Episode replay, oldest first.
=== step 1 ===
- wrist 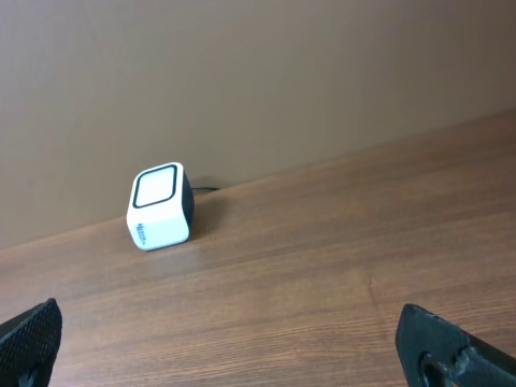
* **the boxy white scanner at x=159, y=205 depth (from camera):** 499mm.
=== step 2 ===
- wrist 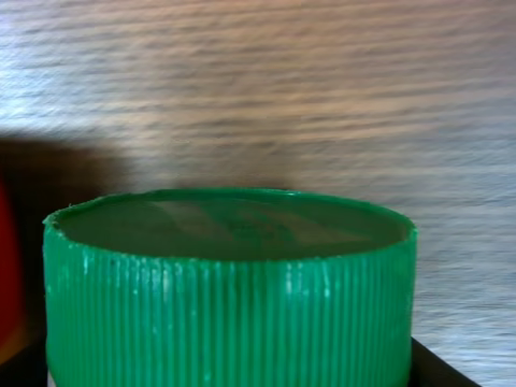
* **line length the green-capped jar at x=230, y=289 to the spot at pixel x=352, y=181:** 66mm.
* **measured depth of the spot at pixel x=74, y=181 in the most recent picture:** 100mm.
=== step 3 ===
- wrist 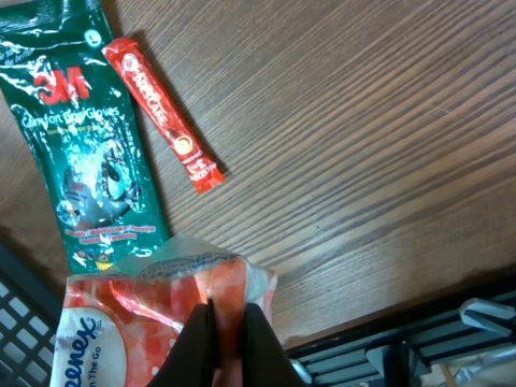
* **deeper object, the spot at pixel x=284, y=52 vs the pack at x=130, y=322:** The spot at pixel x=284, y=52.
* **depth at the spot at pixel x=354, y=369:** 387mm.
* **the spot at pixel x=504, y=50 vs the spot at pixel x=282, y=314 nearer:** The spot at pixel x=504, y=50.
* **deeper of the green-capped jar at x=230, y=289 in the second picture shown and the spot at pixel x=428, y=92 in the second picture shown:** The spot at pixel x=428, y=92 in the second picture shown.
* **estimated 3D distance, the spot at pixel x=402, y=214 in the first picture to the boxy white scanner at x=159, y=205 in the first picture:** 322mm.
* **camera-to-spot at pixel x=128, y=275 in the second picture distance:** 47mm.
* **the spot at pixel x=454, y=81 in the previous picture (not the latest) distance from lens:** 98mm.
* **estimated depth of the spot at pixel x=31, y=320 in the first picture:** 77mm.
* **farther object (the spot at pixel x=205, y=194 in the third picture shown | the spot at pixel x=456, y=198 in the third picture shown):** The spot at pixel x=205, y=194 in the third picture shown.
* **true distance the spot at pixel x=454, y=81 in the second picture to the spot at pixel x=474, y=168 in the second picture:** 25mm.
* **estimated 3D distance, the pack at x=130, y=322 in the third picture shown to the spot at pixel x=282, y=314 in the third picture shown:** 308mm.
